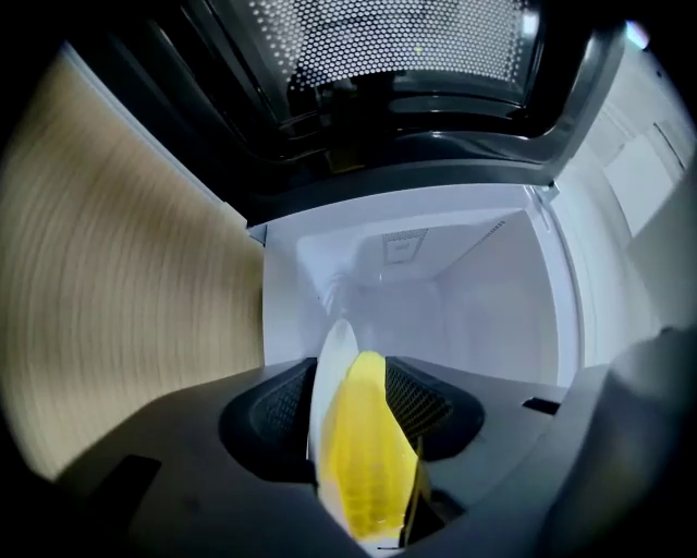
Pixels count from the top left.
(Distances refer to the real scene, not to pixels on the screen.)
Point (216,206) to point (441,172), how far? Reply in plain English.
Approximately 136 millimetres.
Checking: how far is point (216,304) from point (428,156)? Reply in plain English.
That's roughly 142 millimetres.
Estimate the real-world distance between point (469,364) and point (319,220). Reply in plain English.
My estimate is 302 millimetres.
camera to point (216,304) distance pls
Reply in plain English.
81 millimetres from the camera.
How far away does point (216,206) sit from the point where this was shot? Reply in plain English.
Looks like 83 millimetres.
